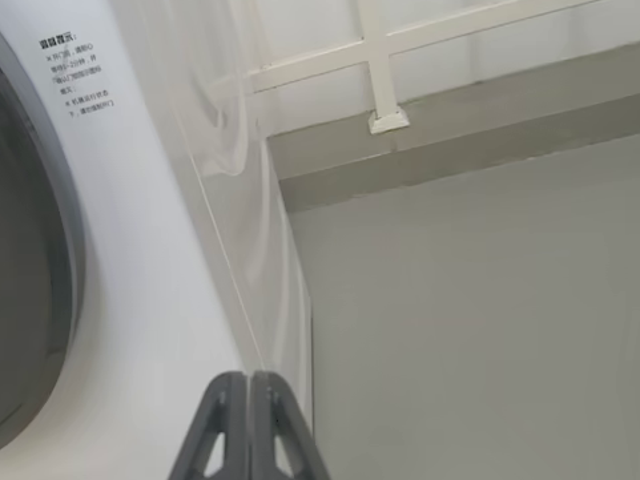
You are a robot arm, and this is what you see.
lens-to-spot at (627, 7) distance (inches) = 47.1
nearer of the spot at (632, 85) and the spot at (117, 68) = spot at (117, 68)
distance from camera to the spot at (323, 243) (inches) = 40.8
the spot at (426, 103) distance from viewpoint (inches) = 48.4
farther from viewpoint the spot at (624, 351) vs the spot at (427, 11) = spot at (427, 11)
estimated 3D distance, the spot at (426, 103) to the spot at (117, 68) (inches) = 37.0
